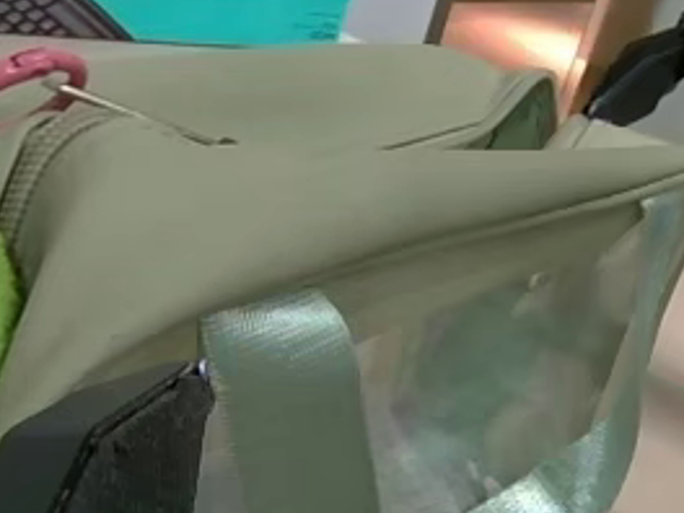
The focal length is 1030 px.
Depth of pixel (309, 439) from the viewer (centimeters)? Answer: about 15.8 centimeters
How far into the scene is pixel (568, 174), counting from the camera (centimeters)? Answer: about 23.0 centimeters
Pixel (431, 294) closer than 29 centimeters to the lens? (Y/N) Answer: Y
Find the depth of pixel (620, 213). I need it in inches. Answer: about 9.8 inches
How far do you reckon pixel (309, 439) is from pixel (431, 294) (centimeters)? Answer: about 4.8 centimeters
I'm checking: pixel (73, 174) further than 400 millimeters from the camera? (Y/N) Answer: N
